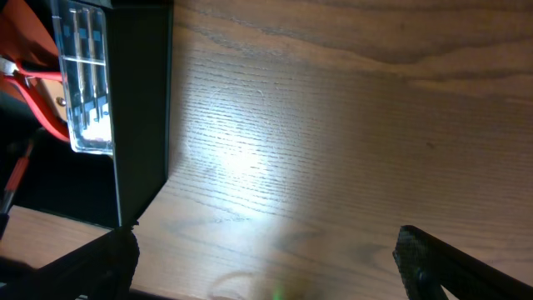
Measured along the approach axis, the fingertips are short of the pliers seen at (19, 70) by 0.157 meters.
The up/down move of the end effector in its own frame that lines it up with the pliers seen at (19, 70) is 0.038 meters up.
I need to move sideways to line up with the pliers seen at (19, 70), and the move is 0.205 meters to the left.
